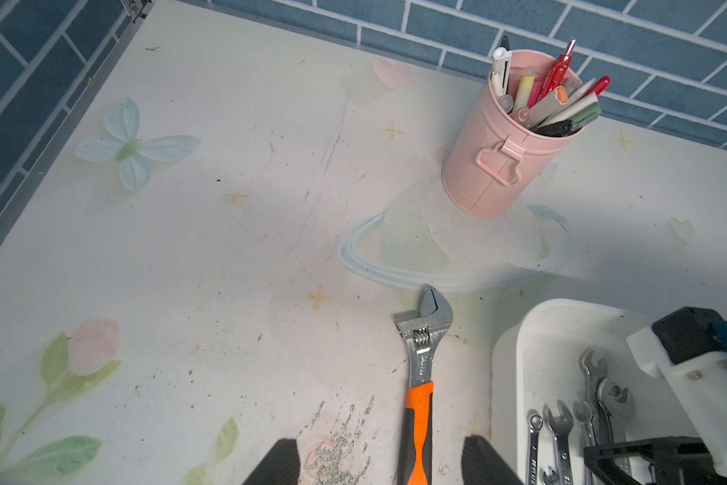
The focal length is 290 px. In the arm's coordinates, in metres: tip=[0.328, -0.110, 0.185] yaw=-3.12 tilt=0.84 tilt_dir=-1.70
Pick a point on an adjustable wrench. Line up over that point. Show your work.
Adjustable wrench: pixel (422, 331)
Where the gripper would land: (348, 405)
Error right in the picture ≈ 0.067 m
Error up in the picture ≈ 0.061 m
Picture right, in the arm's axes = (cos(yaw), sin(yaw)) = (cos(-3.12), sin(-3.12)) = (-1.000, -0.022)
Picture up, in the arm's axes = (-sin(yaw), cos(yaw)) = (0.022, -1.000)
Move = error right · picture right + error up · picture up = 0.067 · (-1.000, -0.022) + 0.061 · (0.022, -1.000) = (-0.066, -0.062) m
Target = tip + move = (0.328, -0.110) + (-0.066, -0.062) = (0.262, -0.172) m
Length of the move = √((-0.066)² + (-0.062)²) = 0.091 m
Lined up before moving (within 0.02 m)? 0.091 ≥ 0.02, so no
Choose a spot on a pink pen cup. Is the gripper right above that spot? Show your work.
Pink pen cup: pixel (498, 156)
Where the gripper would land: (348, 405)
Error right in the picture ≈ 0.122 m
Error up in the picture ≈ 0.195 m
Picture right, in the arm's axes = (cos(yaw), sin(yaw)) = (cos(-3.12), sin(-3.12)) = (-1.000, -0.022)
Picture up, in the arm's axes = (-sin(yaw), cos(yaw)) = (0.022, -1.000)
Move = error right · picture right + error up · picture up = 0.122 · (-1.000, -0.022) + 0.195 · (0.022, -1.000) = (-0.118, -0.198) m
Target = tip + move = (0.328, -0.110) + (-0.118, -0.198) = (0.210, -0.308) m
Length of the move = √((-0.118)² + (-0.198)²) = 0.230 m
Lined up (within 0.02 m)? 0.230 ≥ 0.02, so no
